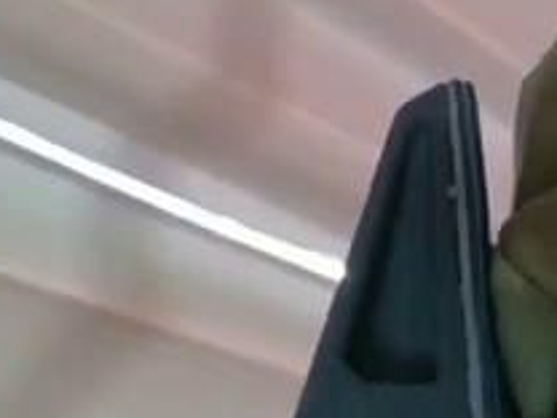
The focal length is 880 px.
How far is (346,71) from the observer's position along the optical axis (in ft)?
2.394

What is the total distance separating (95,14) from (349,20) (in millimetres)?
202

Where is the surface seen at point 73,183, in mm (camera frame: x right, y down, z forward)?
(-145, -20, 666)

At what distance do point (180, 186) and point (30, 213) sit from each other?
0.359 feet

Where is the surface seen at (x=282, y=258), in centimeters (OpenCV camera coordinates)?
(0.6, 4.1, 76.3)

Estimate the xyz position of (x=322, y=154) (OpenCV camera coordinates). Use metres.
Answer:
(0.039, -0.048, 0.749)

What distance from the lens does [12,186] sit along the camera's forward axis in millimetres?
650

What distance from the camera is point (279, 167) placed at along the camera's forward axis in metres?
0.735

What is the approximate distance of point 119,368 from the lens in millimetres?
732

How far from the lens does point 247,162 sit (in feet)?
2.366

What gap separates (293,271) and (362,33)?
215mm

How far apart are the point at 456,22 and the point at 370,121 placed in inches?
4.69

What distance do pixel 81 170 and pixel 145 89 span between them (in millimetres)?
74

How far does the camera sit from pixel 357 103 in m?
0.746

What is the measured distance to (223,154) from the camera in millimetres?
709

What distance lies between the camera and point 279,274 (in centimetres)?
76.7

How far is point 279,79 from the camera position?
708 mm
